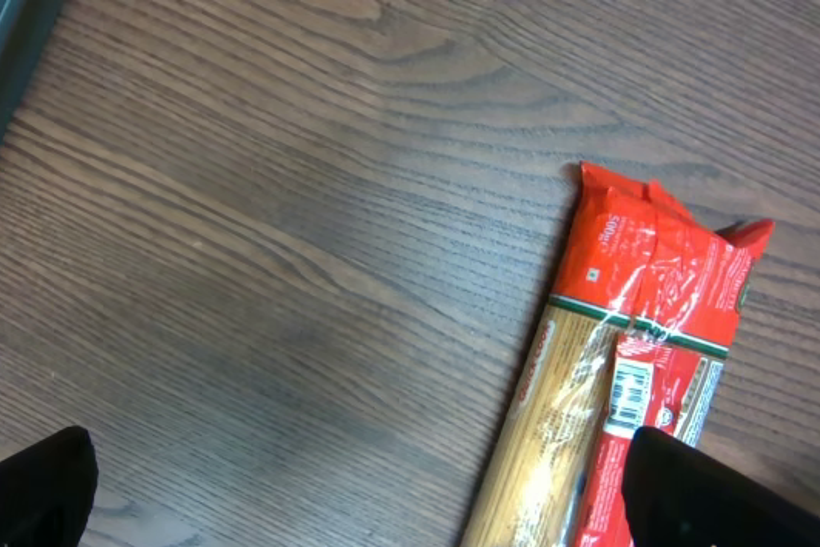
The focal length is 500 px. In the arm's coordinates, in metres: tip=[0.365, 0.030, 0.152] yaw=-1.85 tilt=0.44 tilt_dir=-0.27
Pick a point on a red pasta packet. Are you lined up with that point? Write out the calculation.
Red pasta packet: at (683, 264)
Going straight down, the gripper lands at: (351, 339)
Gap right in the picture ≈ 0.144 m
Gap up in the picture ≈ 0.039 m
Picture right, in the arm's axes = (cos(yaw), sin(yaw)) = (cos(-1.85), sin(-1.85)) = (-0.276, -0.961)
Picture up, in the arm's axes = (-sin(yaw), cos(yaw)) = (0.961, -0.276)
Move = gap right × picture right + gap up × picture up = 0.144 × (-0.276, -0.961) + 0.039 × (0.961, -0.276) = (-0.002, -0.149) m
Target = tip + move = (0.365, 0.030) + (-0.002, -0.149) = (0.363, -0.119) m
Distance to move = √((-0.002)² + (-0.149)²) = 0.149 m
Lined up (within 0.02 m)? 0.149 ≥ 0.02, so no
